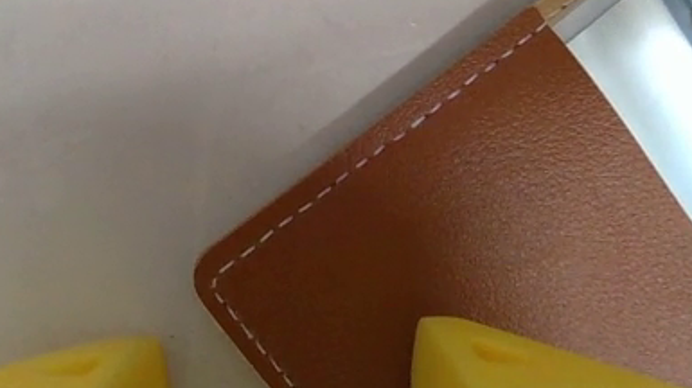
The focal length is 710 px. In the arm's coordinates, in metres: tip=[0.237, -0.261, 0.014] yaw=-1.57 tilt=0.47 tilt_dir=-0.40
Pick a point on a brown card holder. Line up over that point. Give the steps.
Brown card holder: pixel (502, 203)
Going straight down, the gripper lands at: (280, 353)
Error right in the image ~ 0.030 m
Error up in the image ~ 0.019 m
Image right, in the arm's axes = (cos(yaw), sin(yaw)) = (cos(-1.57), sin(-1.57)) = (0.001, -1.000)
Image up, in the arm's axes = (-sin(yaw), cos(yaw)) = (1.000, 0.001)
Move = error right * image right + error up * image up = 0.030 * (0.001, -1.000) + 0.019 * (1.000, 0.001) = (0.019, -0.030) m
Target = tip + move = (0.237, -0.261) + (0.019, -0.030) = (0.256, -0.291) m
Distance to move = sqrt(0.019**2 + (-0.030)**2) = 0.036 m
Lined up before moving (within 0.02 m)? 0.036 >= 0.02, so no
